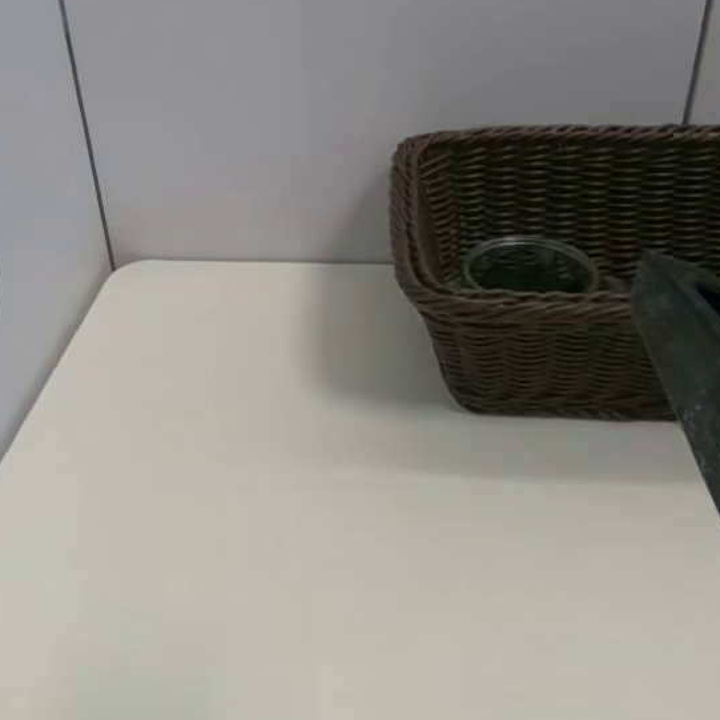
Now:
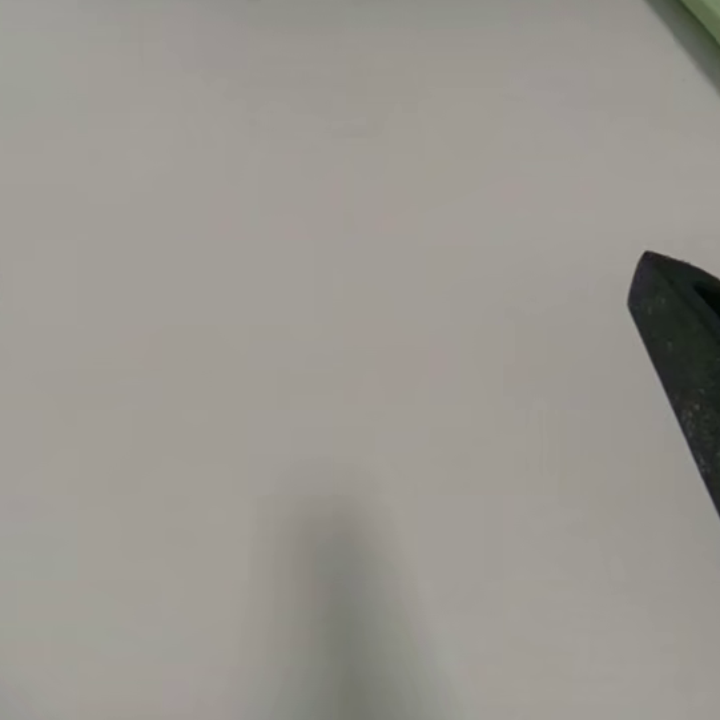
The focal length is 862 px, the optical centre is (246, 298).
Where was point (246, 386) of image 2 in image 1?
out of view
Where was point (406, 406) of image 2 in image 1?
out of view
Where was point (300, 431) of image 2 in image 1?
out of view
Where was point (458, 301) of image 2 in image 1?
out of view
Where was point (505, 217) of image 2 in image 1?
out of view
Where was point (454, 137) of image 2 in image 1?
out of view
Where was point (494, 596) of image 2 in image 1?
out of view
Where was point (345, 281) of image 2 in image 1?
out of view
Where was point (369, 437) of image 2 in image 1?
out of view
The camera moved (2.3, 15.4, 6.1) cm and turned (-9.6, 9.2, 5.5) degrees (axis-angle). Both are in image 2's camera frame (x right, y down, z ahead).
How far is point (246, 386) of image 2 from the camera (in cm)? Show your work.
Match in image 1: out of view, so can't triangulate
Depth by eye: about 23.4 cm
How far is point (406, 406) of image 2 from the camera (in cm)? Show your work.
Match in image 1: out of view, so can't triangulate
Depth by eye: about 22.4 cm
